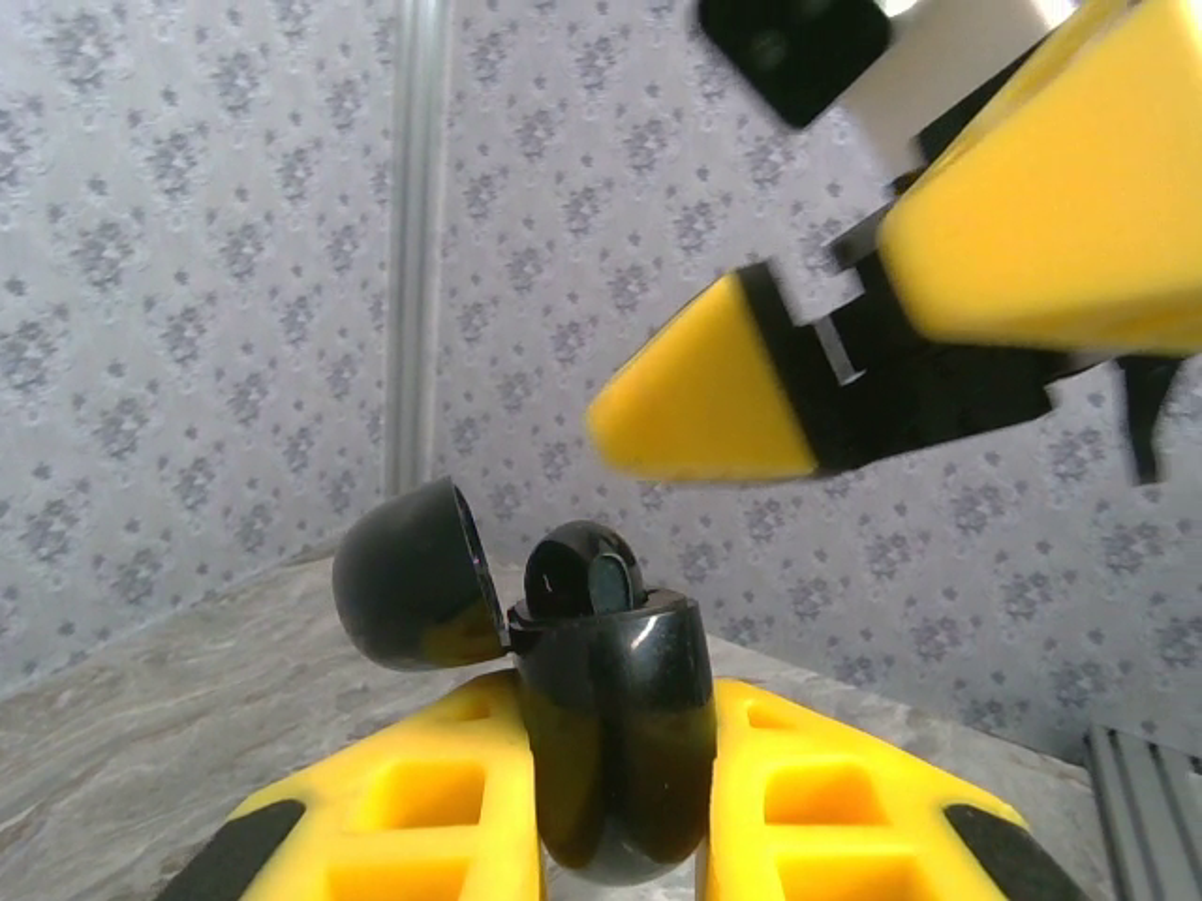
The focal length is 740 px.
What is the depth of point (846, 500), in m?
0.674
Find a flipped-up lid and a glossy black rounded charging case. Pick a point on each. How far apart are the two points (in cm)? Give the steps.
Flipped-up lid: at (416, 595), depth ≈ 7.3 cm
Glossy black rounded charging case: at (615, 684), depth ≈ 6.9 cm
Gap across the image ≈ 2.1 cm
Depth gap = 7.3 − 6.9 = 0.4 cm
Distance = √(gap across the image² + depth gap²) = √(2.1² + 0.4²) = 2.1 cm
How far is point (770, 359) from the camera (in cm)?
19.5
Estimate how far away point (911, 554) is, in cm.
66.0
